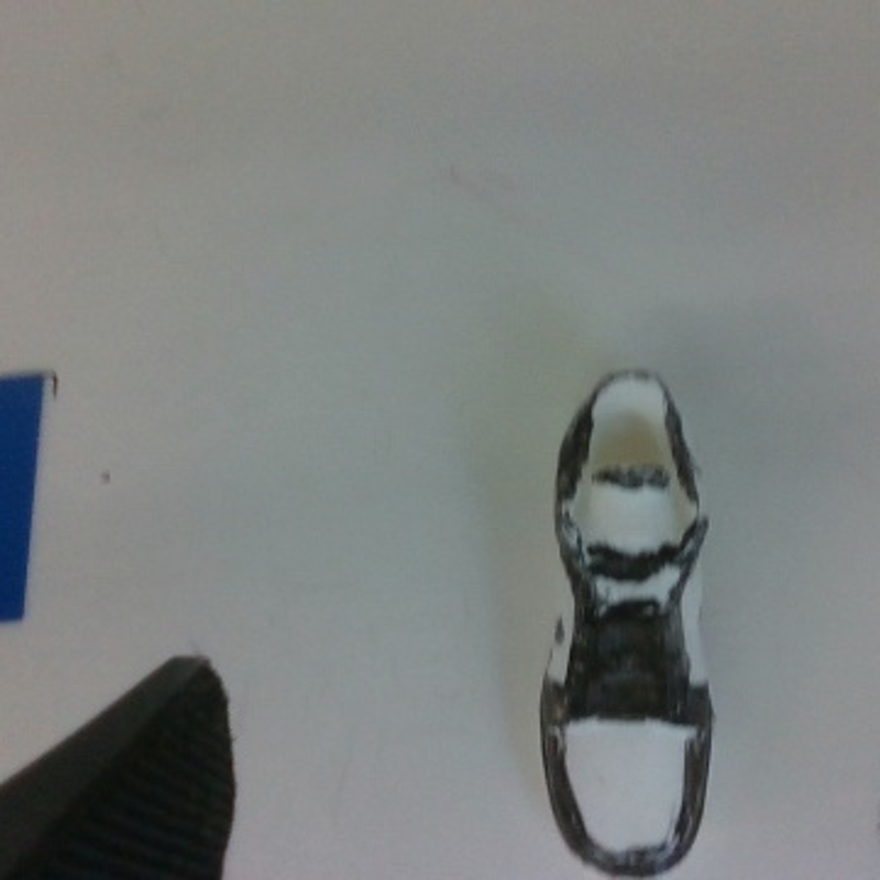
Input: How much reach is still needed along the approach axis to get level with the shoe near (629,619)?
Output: 18.4 cm.
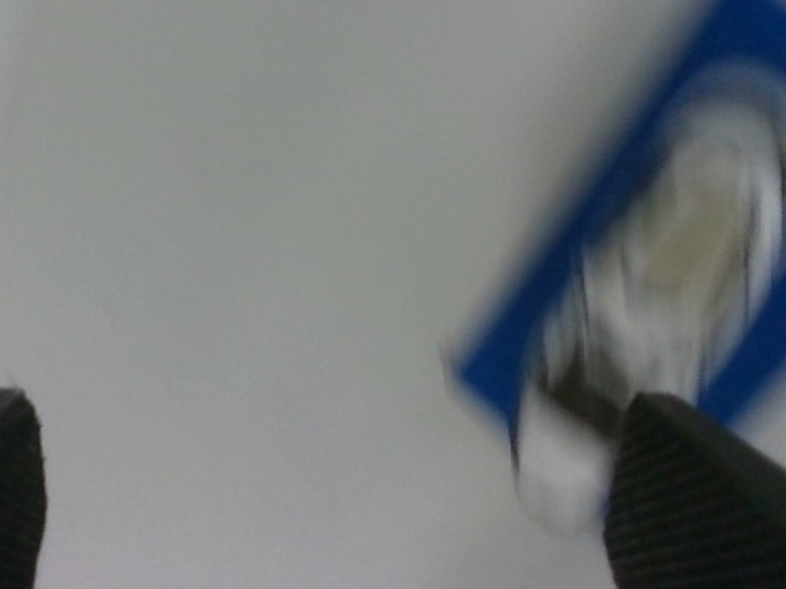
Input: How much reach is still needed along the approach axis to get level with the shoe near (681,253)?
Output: 16.7 cm.
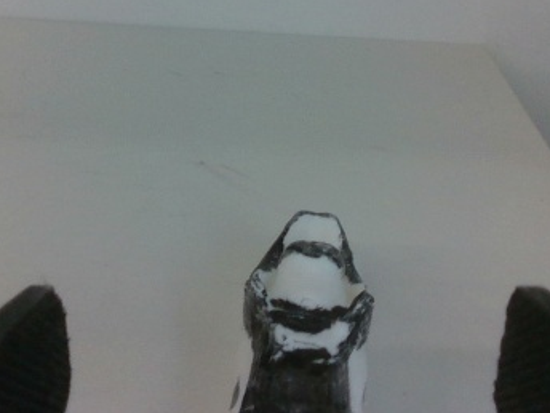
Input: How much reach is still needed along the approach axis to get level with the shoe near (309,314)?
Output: 10.9 cm.
